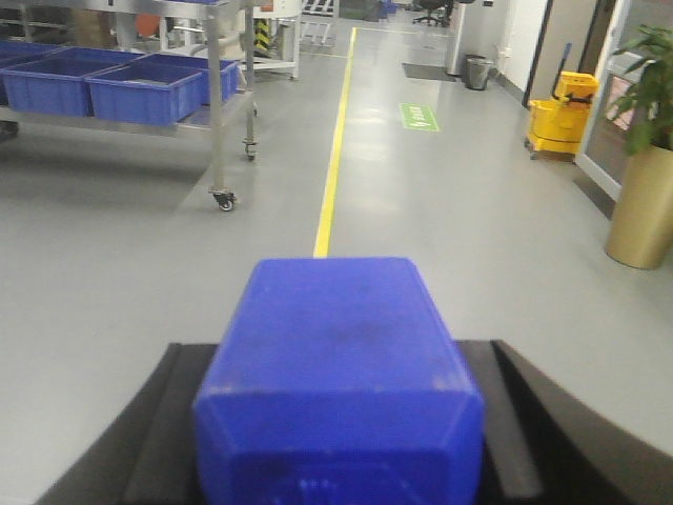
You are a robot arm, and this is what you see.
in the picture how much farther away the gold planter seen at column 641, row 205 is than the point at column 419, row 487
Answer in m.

2.13 metres

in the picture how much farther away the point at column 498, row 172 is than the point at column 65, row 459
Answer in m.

1.91 metres

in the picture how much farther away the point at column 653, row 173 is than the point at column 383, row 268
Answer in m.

2.03 metres

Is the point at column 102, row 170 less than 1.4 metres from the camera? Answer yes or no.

No

